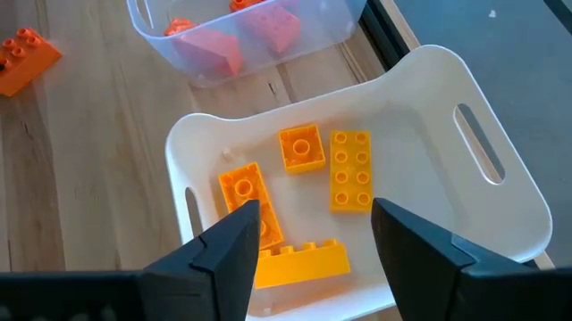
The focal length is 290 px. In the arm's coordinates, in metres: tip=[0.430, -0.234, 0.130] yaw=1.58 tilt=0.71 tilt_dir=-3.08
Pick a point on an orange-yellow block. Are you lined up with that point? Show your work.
Orange-yellow block: at (287, 267)
Going straight down, the gripper lands at: (312, 239)
Gap right in the image ≈ -0.018 m
Gap up in the image ≈ -0.021 m
Image right, in the arm's axes = (cos(yaw), sin(yaw)) = (cos(1.58), sin(1.58)) = (-0.009, 1.000)
Image up, in the arm's axes = (-sin(yaw), cos(yaw)) = (-1.000, -0.009)
Move = gap right · image right + gap up · image up = -0.018 · (-0.009, 1.000) + (-0.021) · (-1.000, -0.009) = (0.021, -0.018) m
New position = tip + move = (0.430, -0.234) + (0.021, -0.018) = (0.451, -0.252) m
Distance to move = √(0.021² + (-0.018)²) = 0.028 m
Lined up (within 0.02 m)? 0.028 ≥ 0.02, so no
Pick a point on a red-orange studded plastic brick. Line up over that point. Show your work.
Red-orange studded plastic brick: at (29, 54)
Going straight down, the gripper lands at: (312, 239)
Gap right in the image ≈ -0.271 m
Gap up in the image ≈ 0.173 m
Image right, in the arm's axes = (cos(yaw), sin(yaw)) = (cos(1.58), sin(1.58)) = (-0.009, 1.000)
Image up, in the arm's axes = (-sin(yaw), cos(yaw)) = (-1.000, -0.009)
Move = gap right · image right + gap up · image up = -0.271 · (-0.009, 1.000) + 0.173 · (-1.000, -0.009) = (-0.171, -0.273) m
New position = tip + move = (0.430, -0.234) + (-0.171, -0.273) = (0.259, -0.507) m
Distance to move = √((-0.171)² + (-0.273)²) = 0.322 m
Lined up before the move (within 0.02 m)? 0.322 ≥ 0.02, so no
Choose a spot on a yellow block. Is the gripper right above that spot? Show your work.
Yellow block: at (350, 143)
Going straight down, the gripper lands at: (312, 239)
Gap right in the image ≈ 0.032 m
Gap up in the image ≈ 0.074 m
Image right, in the arm's axes = (cos(yaw), sin(yaw)) = (cos(1.58), sin(1.58)) = (-0.009, 1.000)
Image up, in the arm's axes = (-sin(yaw), cos(yaw)) = (-1.000, -0.009)
Move = gap right · image right + gap up · image up = 0.032 · (-0.009, 1.000) + 0.074 · (-1.000, -0.009) = (-0.074, 0.031) m
New position = tip + move = (0.430, -0.234) + (-0.074, 0.031) = (0.356, -0.203) m
Distance to move = √((-0.074)² + 0.031²) = 0.080 m
Lined up (within 0.02 m)? 0.080 ≥ 0.02, so no
